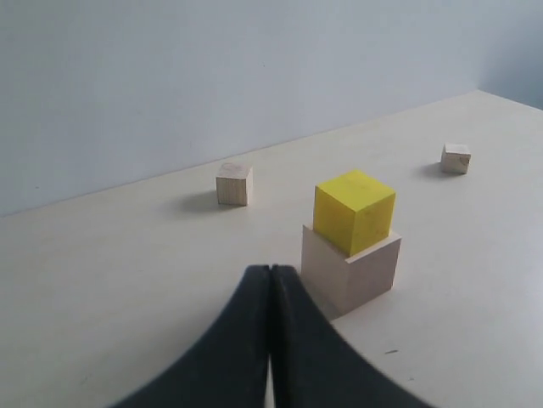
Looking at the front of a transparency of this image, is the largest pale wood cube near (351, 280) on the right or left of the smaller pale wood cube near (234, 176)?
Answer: right
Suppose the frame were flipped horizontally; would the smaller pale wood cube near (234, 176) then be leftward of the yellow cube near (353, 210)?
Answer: no
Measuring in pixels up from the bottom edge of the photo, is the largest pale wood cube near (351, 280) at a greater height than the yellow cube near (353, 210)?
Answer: no
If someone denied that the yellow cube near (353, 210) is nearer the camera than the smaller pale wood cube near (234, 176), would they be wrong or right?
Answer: wrong
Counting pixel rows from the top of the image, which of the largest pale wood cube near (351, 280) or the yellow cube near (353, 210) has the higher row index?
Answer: the largest pale wood cube
